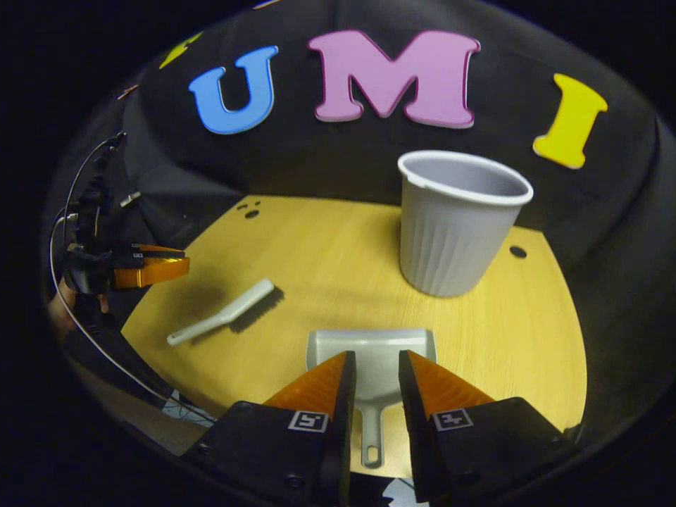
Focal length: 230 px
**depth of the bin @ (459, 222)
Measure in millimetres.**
252 millimetres or so.

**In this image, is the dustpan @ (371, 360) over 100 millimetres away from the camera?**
Yes.

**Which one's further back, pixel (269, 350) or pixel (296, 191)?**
pixel (296, 191)

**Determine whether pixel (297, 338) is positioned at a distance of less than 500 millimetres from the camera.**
Yes.

